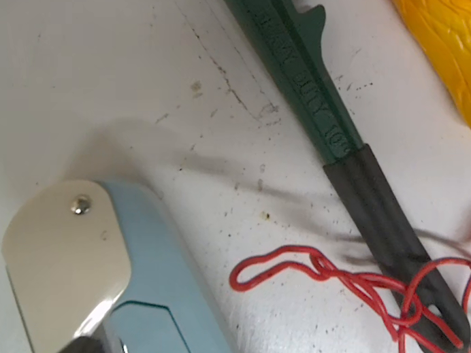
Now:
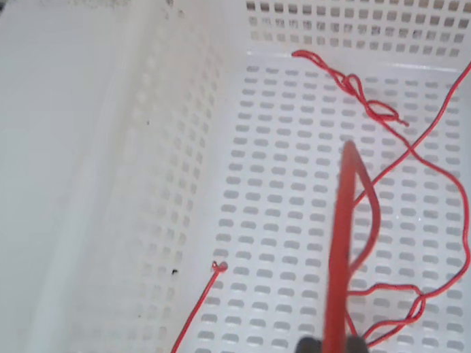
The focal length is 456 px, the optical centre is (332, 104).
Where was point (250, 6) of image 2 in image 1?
out of view
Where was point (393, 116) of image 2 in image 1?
out of view
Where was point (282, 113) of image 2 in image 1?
out of view
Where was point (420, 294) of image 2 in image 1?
out of view
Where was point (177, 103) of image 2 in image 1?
out of view
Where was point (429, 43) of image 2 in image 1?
out of view
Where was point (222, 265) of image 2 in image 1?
out of view
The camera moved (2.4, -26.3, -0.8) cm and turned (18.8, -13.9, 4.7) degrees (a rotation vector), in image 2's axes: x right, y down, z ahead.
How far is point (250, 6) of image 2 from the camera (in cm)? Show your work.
Same point in image 1: out of view, so can't triangulate
Depth ≈ 33.3 cm
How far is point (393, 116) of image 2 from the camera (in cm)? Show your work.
Same point in image 1: out of view, so can't triangulate
Depth ≈ 34.4 cm
